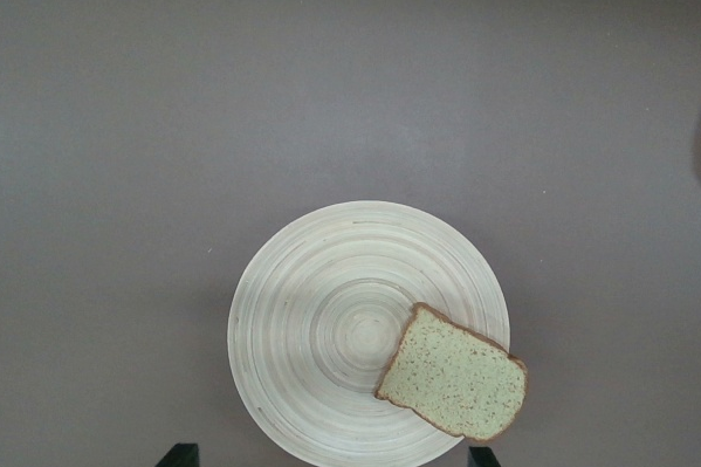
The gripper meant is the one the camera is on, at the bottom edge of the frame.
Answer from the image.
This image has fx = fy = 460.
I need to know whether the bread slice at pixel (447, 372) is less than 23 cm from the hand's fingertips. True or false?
false
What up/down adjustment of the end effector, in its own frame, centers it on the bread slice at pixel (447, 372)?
down by 5.9 cm
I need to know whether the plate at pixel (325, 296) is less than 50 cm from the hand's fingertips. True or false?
true
